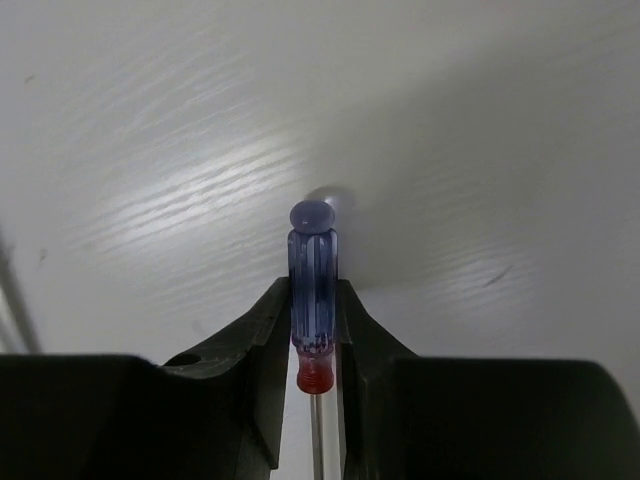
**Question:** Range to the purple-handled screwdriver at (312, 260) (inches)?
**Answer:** 5.2 inches.

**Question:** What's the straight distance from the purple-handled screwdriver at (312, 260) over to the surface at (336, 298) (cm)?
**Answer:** 1.5 centimetres.

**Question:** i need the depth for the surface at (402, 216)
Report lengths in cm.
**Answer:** 14.1 centimetres.

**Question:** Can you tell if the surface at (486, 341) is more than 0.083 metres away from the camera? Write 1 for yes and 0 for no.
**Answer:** 1

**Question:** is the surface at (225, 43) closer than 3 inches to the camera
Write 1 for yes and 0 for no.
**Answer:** 0

